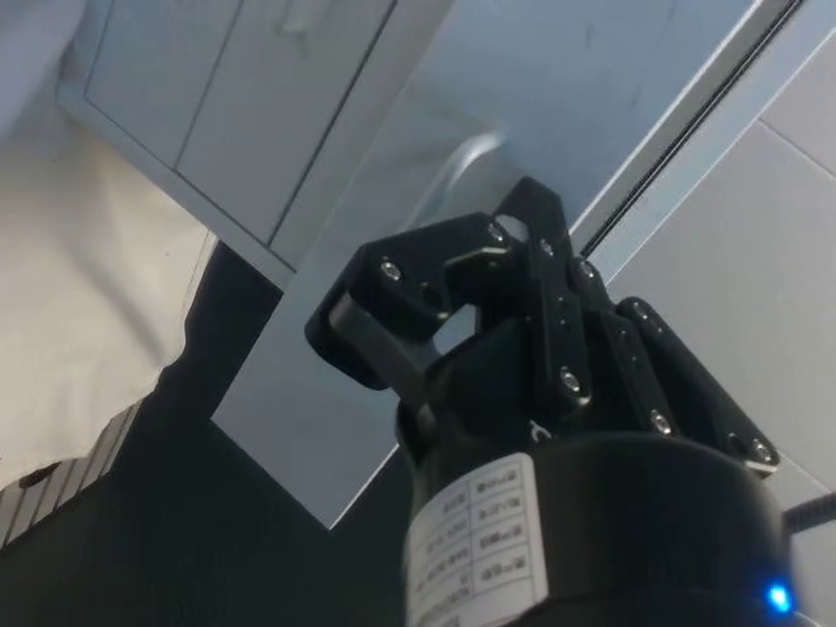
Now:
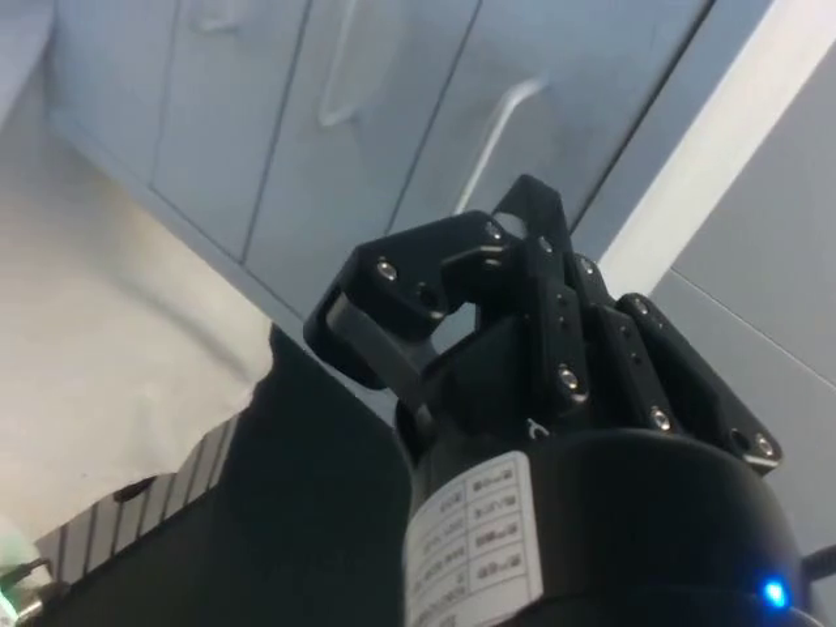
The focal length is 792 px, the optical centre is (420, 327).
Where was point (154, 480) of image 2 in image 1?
[58, 466]
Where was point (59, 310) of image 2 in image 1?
[20, 286]
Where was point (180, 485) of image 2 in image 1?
[78, 472]
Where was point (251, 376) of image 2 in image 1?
[164, 360]
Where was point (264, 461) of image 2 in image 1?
[158, 447]
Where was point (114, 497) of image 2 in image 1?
[20, 482]
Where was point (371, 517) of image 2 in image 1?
[268, 500]
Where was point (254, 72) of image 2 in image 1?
[314, 75]
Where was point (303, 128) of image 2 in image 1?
[360, 129]
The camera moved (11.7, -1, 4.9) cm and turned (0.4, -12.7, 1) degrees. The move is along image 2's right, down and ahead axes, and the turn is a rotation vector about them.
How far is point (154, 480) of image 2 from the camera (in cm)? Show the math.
In image 1: (58, 466)
Lens distortion: small
Without the rotation = (58, 466) rotated by (-0.4, 12.7, -1) degrees = (256, 466)
Shift in x = 256 − 154 = 102 px
Pixels from centre = 256 − 420 = -164 px
Depth = (focal length × move right − pixels from centre × move ahead) ÷ shift = (792 × 11.7 − (-164) × 4.9) ÷ 102 = (9266.4 − (-803.6)) ÷ 102 = 10070 ÷ 102 = 98.7 cm
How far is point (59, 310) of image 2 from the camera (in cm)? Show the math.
In image 1: (20, 286)
Lens distortion: small
Without the rotation = (20, 286) rotated by (-0.4, 12.7, -1) degrees = (221, 300)
Shift in x = 221 − 59 = 162 px
Pixels from centre = 221 − 420 = -199 px
Depth = (focal length × move right − pixels from centre × move ahead) ÷ shift = (792 × 11.7 − (-199) × 4.9) ÷ 162 = (9266.4 − (-975.1)) ÷ 162 = 10241.5 ÷ 162 = 63.2 cm
